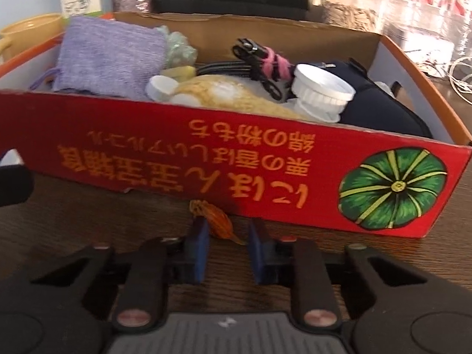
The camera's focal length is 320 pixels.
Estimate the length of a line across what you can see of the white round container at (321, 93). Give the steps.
Actual size: about 3.8 cm
Edges: (293, 81), (345, 106)
Size in the image = sqrt((345 - 293)^2 + (106 - 81)^2) = 58 px
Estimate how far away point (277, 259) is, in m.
0.095
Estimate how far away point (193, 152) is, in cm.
16.2
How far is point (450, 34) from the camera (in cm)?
45.4
